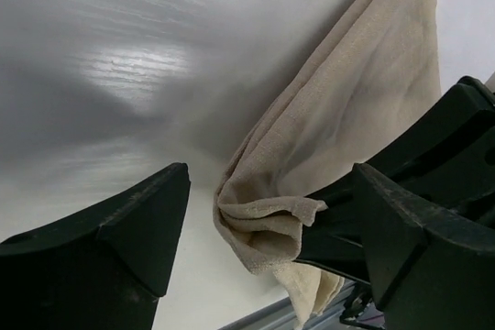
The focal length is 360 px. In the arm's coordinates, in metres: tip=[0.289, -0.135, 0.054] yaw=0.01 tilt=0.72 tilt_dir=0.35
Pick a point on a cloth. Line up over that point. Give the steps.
Cloth: at (368, 82)
Spot straight below the gripper: (207, 113)
Gap right in the image: about 0.120 m
Gap up in the image: about -0.025 m (measured in the arm's xy plane; from this camera angle, the point appears above the landing spot)
Image right, in the arm's axes = (cos(yaw), sin(yaw)) = (cos(0.01), sin(0.01)) = (1.000, 0.010)
Image up, in the arm's axes = (-sin(yaw), cos(yaw)) = (-0.010, 1.000)
Move = gap right * image right + gap up * image up = 0.120 * (1.000, 0.010) + (-0.025) * (-0.010, 1.000) = (0.120, -0.024) m
New position = tip + move = (0.289, -0.135) + (0.120, -0.024) = (0.409, -0.159) m
Length of the move = sqrt(0.120^2 + (-0.024)^2) = 0.122 m
Lined up to begin with (within 0.02 m)? 0.122 >= 0.02, so no
